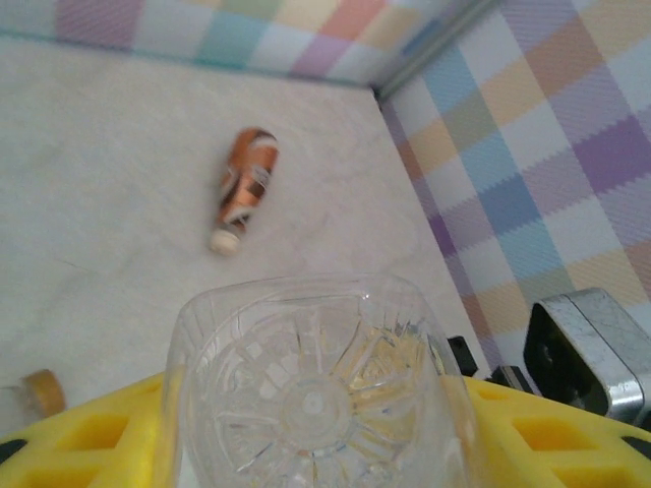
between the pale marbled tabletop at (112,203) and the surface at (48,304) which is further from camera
The pale marbled tabletop at (112,203)

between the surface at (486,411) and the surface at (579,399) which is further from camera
The surface at (579,399)

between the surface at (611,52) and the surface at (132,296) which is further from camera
The surface at (611,52)

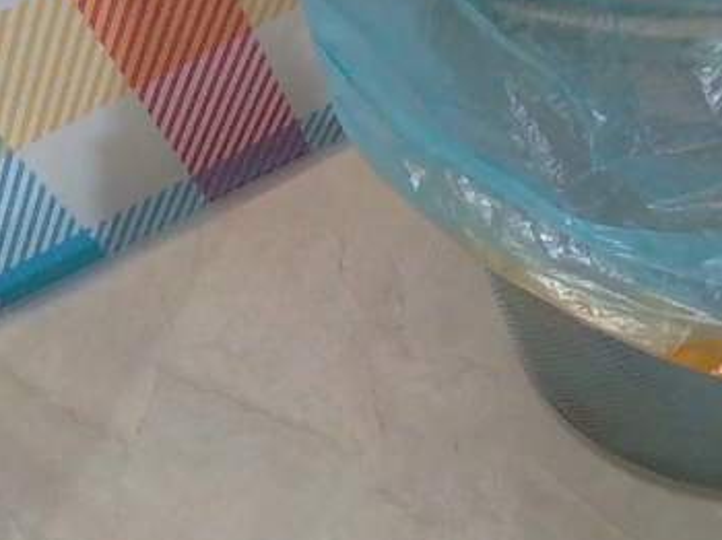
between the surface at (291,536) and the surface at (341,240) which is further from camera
The surface at (341,240)

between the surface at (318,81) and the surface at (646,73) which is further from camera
The surface at (318,81)

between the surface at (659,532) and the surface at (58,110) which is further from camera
The surface at (58,110)

